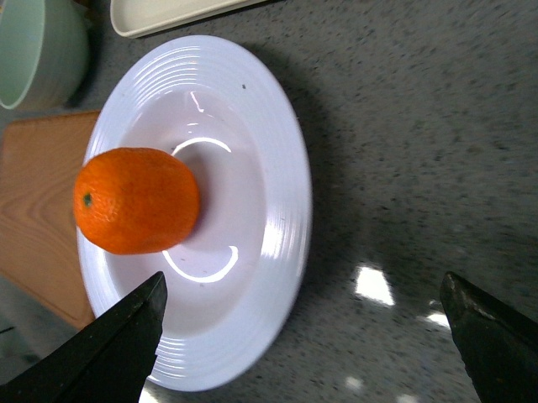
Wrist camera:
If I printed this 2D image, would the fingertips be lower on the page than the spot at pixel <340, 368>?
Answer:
No.
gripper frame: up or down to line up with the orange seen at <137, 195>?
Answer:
Move down.
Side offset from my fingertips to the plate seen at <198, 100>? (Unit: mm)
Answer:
For the plate seen at <198, 100>: 56 mm left.
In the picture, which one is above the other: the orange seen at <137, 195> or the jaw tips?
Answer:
In the picture, the orange seen at <137, 195> is above the jaw tips.
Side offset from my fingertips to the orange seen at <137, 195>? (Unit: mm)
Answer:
For the orange seen at <137, 195>: 84 mm left.
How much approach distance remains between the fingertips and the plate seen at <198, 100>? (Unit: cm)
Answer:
Looks like 15.3 cm.
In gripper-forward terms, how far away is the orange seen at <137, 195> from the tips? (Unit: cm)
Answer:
I'd say 9.2 cm.
